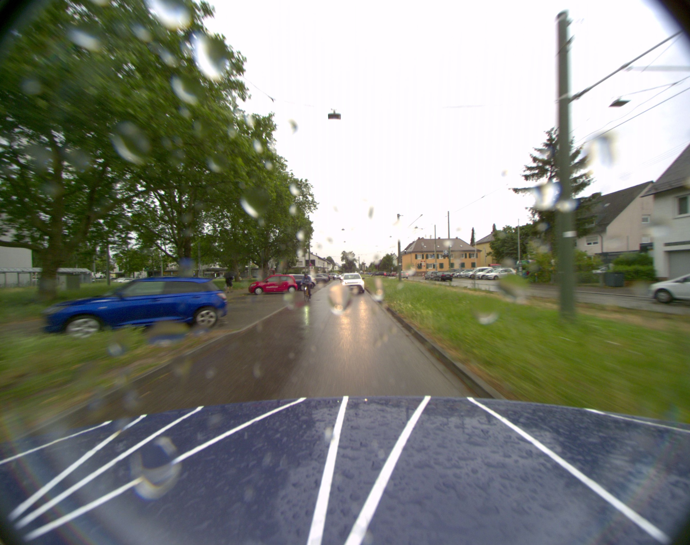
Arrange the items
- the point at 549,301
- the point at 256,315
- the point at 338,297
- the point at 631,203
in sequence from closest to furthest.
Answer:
the point at 256,315, the point at 549,301, the point at 338,297, the point at 631,203

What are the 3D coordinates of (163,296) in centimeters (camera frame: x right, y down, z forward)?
(-482, 56, 640)

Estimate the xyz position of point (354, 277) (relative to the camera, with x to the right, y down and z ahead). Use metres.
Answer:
(0.70, 0.21, 20.39)

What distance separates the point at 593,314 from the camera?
7821 millimetres

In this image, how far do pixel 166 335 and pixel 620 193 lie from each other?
60.1 meters

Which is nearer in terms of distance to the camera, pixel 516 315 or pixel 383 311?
pixel 516 315

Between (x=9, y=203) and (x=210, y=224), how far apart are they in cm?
2012

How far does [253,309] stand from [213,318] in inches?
179

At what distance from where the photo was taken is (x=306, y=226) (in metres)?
32.4

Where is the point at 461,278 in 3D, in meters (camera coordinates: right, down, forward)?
(18.68, 0.49, 39.11)

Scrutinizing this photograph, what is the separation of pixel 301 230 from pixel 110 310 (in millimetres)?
27124

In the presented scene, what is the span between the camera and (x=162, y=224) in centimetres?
2595

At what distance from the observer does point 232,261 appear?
30839 millimetres

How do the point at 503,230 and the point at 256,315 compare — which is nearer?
the point at 256,315

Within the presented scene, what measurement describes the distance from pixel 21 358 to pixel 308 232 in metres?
30.3

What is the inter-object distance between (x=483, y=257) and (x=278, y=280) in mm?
76477

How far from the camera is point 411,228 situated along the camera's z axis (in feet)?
77.4

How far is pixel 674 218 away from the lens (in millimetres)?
15627

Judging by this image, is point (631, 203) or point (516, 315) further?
point (631, 203)

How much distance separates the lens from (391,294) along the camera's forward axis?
42.6 ft

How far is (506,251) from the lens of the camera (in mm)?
49264

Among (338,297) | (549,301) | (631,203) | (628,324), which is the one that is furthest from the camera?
(631,203)

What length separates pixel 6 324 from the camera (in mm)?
7334
